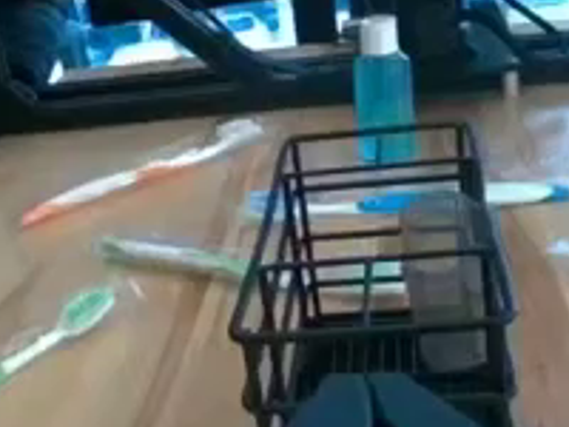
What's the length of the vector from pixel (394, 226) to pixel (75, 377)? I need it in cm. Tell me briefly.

19cm

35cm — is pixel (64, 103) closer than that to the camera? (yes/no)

no

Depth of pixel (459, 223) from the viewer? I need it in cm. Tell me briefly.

That's 31cm.

